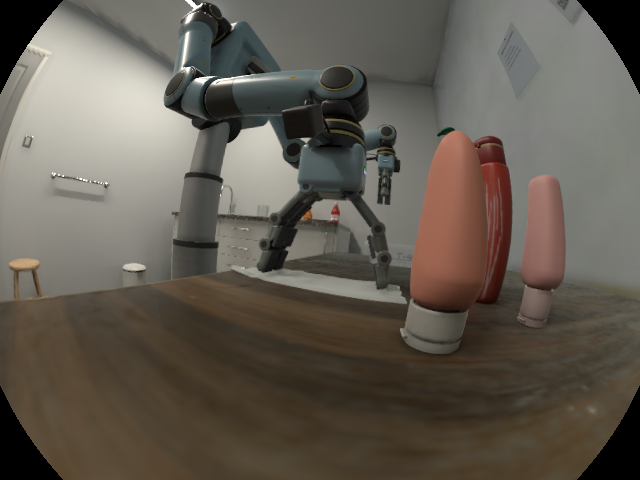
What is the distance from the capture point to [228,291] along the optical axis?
14.6cm

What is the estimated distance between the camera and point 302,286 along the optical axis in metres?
0.188

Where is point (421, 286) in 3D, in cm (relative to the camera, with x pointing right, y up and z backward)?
(4.4, -2.0, -8.3)

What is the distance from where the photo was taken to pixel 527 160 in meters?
0.461

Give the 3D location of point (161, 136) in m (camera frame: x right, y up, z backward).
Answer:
(-1.707, 1.114, -1.639)

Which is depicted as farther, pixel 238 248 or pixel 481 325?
pixel 238 248

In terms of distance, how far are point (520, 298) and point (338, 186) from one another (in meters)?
0.261

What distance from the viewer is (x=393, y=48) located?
1.289 meters

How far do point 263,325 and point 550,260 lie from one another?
185mm

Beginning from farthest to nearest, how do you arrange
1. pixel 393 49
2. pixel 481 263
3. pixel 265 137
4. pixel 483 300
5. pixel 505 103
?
1. pixel 265 137
2. pixel 393 49
3. pixel 505 103
4. pixel 483 300
5. pixel 481 263

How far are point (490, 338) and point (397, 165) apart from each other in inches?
24.41

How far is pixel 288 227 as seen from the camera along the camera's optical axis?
0.773 ft

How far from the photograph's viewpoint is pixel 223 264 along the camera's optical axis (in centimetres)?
162.0

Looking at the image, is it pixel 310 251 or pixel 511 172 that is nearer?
pixel 511 172

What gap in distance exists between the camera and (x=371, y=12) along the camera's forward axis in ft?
3.028

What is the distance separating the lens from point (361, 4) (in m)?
0.856

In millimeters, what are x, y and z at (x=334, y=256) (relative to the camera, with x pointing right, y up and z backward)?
(39, -44, -563)

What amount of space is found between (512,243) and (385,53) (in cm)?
194.5

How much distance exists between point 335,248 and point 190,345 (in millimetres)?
1312

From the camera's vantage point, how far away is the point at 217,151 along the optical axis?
1.704 ft

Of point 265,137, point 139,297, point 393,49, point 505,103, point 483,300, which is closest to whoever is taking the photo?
point 139,297

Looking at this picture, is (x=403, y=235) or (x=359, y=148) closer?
(x=359, y=148)

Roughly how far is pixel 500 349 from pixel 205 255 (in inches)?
23.42
